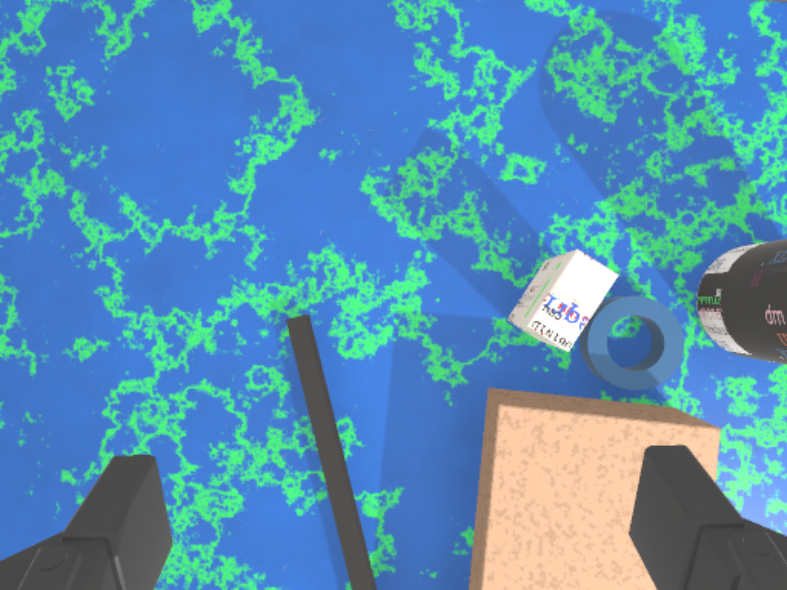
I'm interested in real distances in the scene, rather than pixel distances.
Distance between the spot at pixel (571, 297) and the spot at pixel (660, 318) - 8.8 cm
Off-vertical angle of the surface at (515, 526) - 90°
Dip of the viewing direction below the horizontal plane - 86°
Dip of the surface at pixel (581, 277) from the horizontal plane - 0°
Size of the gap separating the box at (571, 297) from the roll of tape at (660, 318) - 1.6 cm
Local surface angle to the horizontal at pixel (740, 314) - 90°
